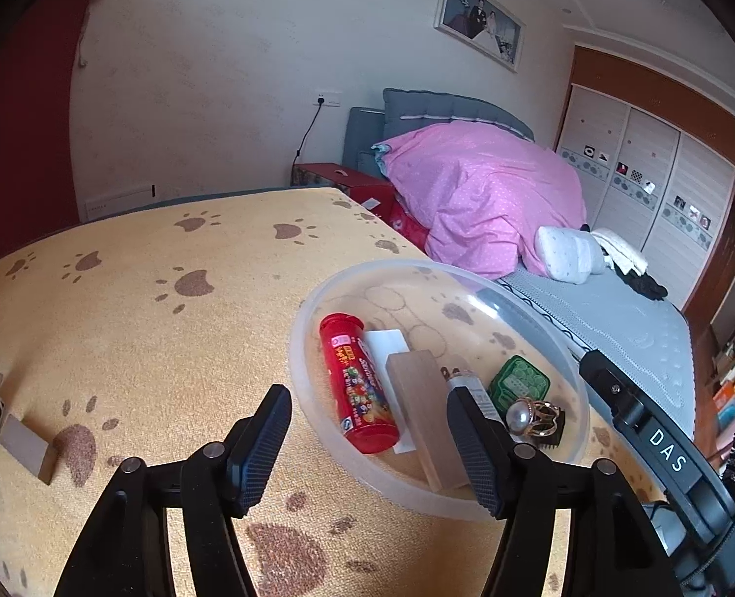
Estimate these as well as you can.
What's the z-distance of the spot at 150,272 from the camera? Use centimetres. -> approx. 24 centimetres
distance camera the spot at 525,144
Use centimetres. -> approx. 146 centimetres
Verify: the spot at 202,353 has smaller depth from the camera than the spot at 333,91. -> yes
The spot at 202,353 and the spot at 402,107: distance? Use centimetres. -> approx. 170 centimetres
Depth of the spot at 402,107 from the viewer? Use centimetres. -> approx. 144 centimetres
